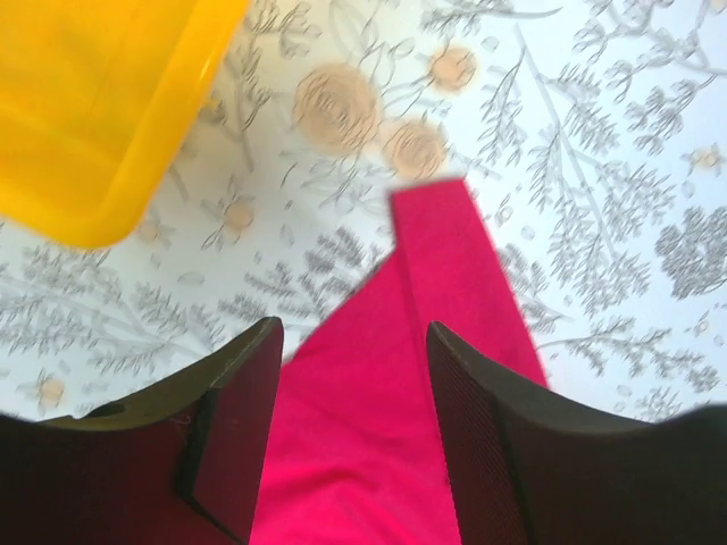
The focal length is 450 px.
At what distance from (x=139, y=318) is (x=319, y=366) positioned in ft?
0.304

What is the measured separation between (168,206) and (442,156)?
129 millimetres

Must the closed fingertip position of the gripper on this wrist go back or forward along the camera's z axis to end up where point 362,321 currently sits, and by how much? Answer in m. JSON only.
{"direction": "forward", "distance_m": 0.081}

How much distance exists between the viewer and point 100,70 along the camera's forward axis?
0.183 m

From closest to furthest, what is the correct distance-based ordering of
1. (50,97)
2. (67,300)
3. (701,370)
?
(50,97) < (67,300) < (701,370)

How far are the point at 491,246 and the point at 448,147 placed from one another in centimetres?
5.5

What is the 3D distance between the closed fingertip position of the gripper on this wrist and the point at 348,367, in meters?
0.091

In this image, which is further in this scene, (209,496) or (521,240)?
(521,240)

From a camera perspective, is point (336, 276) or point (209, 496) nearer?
point (209, 496)

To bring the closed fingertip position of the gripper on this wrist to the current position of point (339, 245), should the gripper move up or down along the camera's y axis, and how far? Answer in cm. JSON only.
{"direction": "up", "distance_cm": 3.3}

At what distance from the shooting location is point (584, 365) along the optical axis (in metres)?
0.256

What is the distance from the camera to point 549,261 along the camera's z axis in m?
0.234

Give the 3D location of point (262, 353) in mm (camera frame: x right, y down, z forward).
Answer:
(-26, 21, 124)

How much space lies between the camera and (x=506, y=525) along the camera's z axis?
0.073m

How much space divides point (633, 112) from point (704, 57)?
0.041 m

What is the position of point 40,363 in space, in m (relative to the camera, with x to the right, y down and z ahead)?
(-0.156, 0.043, 0.218)

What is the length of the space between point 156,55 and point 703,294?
30.7 cm

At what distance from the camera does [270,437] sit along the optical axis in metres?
0.242

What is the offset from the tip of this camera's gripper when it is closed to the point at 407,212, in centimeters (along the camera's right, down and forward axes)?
(2.7, -4.9, 6.7)

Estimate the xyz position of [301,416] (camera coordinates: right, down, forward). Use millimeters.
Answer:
(-29, 75, 240)

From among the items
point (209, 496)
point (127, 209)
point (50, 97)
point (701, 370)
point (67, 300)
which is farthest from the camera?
point (701, 370)

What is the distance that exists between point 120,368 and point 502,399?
0.671ft

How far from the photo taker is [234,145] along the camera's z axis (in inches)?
7.84

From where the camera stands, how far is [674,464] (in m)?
0.039

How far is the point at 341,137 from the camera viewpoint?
0.667 ft

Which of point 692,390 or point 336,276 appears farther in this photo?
point 692,390

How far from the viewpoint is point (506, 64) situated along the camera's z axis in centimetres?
20.2
